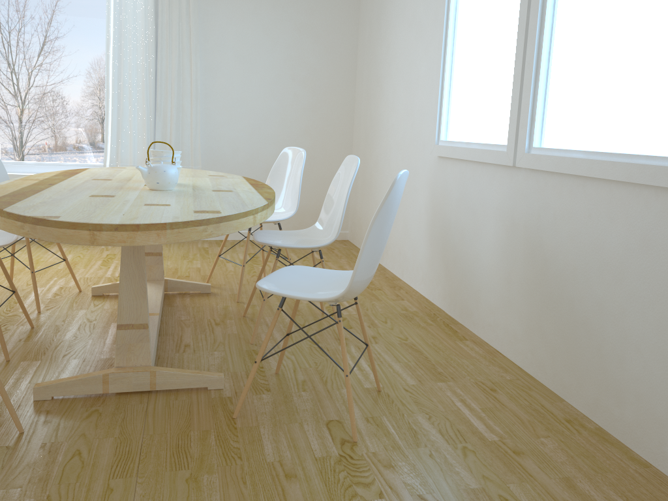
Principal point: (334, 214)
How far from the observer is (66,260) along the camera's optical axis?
3361 mm

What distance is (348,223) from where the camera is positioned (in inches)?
213

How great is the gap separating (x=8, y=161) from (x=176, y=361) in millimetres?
3159

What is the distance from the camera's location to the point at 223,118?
4998 mm

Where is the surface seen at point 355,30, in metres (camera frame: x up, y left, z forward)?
(1.64, -0.19, 5.16)

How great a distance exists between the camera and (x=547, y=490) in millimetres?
1707

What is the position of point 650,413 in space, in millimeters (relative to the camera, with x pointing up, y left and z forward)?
(-652, -1033, 1883)

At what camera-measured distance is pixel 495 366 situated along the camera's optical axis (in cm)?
261

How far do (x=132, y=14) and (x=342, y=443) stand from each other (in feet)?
12.9

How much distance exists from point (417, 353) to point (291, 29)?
3.32 m

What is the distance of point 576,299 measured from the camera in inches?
88.4

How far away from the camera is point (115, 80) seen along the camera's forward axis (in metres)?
4.67

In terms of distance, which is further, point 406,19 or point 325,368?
point 406,19

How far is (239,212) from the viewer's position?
78.5 inches

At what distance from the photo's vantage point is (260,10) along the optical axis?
16.2 feet

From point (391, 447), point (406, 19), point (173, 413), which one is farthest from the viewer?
point (406, 19)

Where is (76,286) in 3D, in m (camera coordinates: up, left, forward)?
(-0.43, 1.52, 3.42)

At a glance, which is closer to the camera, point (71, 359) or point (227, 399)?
point (227, 399)

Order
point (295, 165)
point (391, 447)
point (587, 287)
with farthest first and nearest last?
1. point (295, 165)
2. point (587, 287)
3. point (391, 447)

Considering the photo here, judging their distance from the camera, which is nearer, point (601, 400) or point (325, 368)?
point (601, 400)

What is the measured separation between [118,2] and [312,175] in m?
2.13

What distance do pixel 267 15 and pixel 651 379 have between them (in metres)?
4.13

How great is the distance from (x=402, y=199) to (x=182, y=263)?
1.67 m
